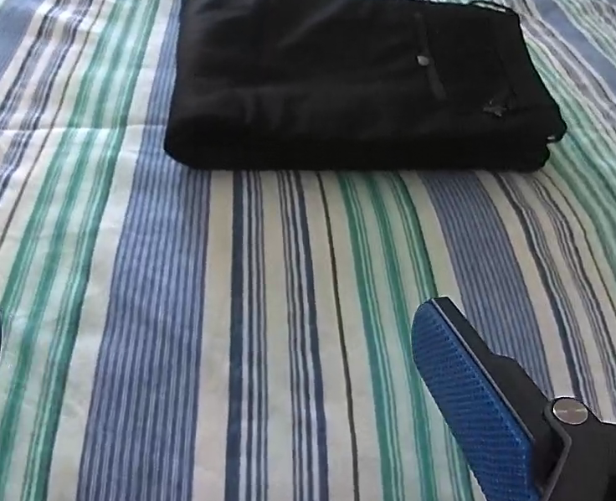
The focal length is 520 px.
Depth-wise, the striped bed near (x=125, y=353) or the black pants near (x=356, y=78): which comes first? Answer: It's the striped bed.
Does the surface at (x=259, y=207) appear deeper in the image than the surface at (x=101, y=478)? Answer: Yes
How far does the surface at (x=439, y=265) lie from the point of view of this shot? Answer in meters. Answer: It's about 0.327 m away.
